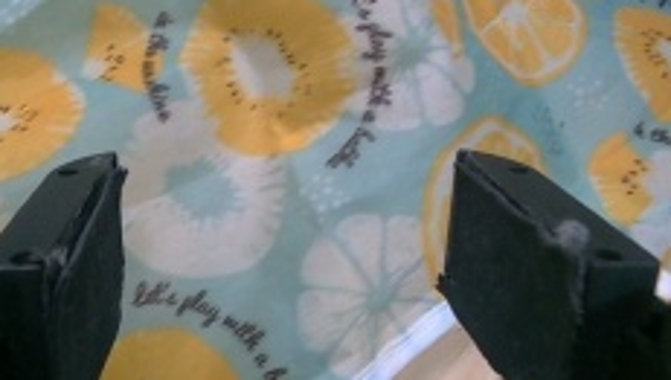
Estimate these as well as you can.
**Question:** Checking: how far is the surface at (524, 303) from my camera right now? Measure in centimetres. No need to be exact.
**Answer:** 8 cm.

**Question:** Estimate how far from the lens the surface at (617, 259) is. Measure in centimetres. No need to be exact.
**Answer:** 7 cm.

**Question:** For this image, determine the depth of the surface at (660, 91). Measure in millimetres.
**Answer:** 223 mm.

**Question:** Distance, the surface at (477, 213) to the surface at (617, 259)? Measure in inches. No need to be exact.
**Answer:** 1 in.

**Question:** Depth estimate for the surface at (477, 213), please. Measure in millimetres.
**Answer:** 96 mm.

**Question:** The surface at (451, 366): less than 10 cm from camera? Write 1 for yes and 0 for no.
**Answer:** 0

